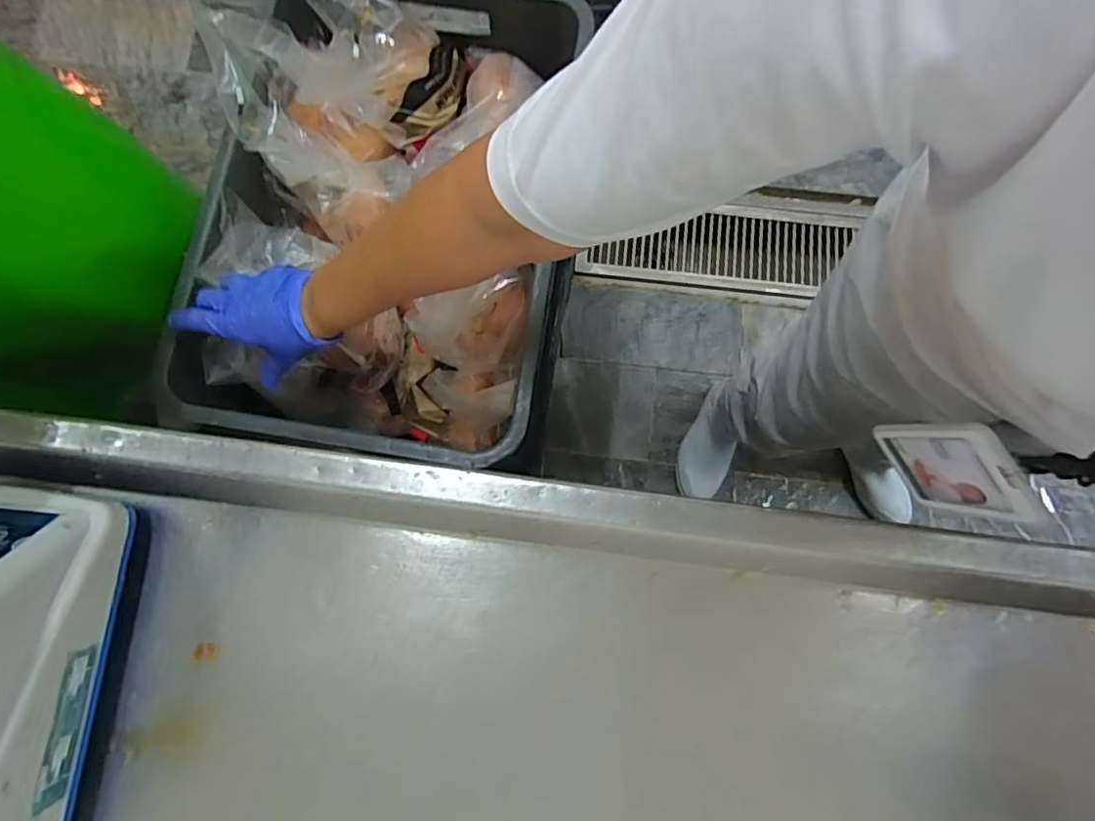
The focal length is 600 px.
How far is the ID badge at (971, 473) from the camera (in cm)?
38.0
